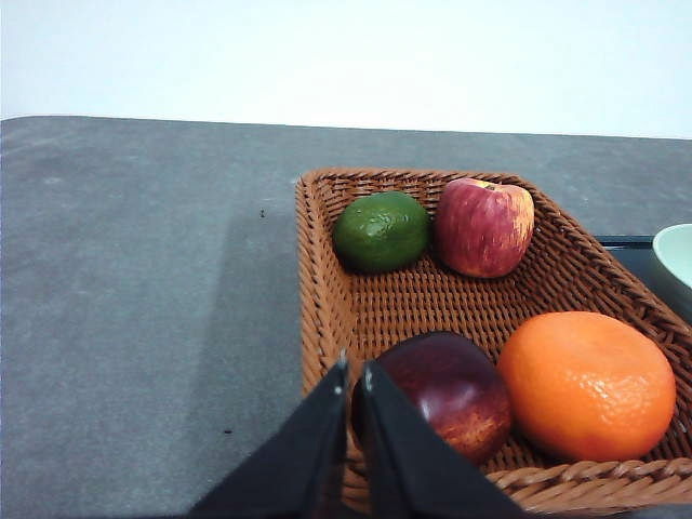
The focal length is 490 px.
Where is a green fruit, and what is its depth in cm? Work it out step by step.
Position in the image: (381, 229)
Endpoints: (334, 244), (430, 220)
Apparent size = √((430 − 334)² + (244 − 220)²) = 99 px
Actual size ≈ 7.3 cm
Depth = focal length × actual size / apparent size = 490 × 7.3 / 99 = 36.1 cm
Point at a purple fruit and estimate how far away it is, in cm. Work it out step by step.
Position in the image: (449, 393)
Endpoints: (414, 338), (502, 443)
Apparent size = √((502 − 414)² + (443 − 338)²) = 137 px
Actual size ≈ 5.6 cm
Depth = focal length × actual size / apparent size = 490 × 5.6 / 137 = 20.0 cm
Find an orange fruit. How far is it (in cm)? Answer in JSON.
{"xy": [586, 383], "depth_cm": 21.1}
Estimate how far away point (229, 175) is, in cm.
54.0
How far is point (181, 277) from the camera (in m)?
0.37
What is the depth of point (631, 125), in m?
0.78
